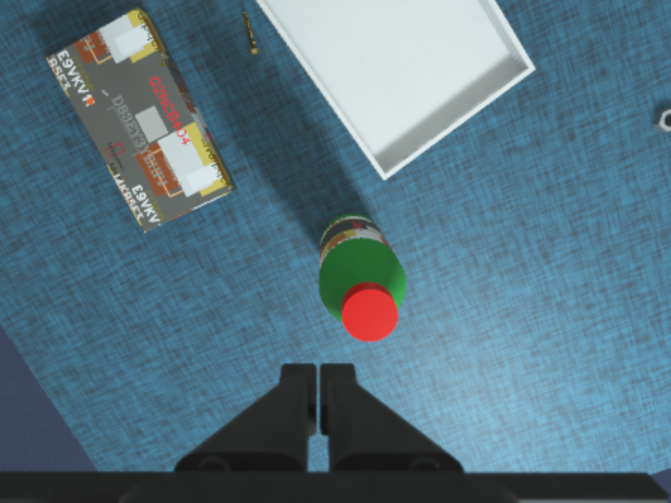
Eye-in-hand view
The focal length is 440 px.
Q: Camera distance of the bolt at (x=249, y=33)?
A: 34.6 centimetres
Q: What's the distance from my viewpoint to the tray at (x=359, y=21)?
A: 34.8 centimetres
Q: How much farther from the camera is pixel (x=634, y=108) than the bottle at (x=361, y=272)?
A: 11.6 centimetres
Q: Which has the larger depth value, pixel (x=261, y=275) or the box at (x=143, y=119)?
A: pixel (x=261, y=275)
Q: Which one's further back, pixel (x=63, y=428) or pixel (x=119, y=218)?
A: pixel (x=63, y=428)
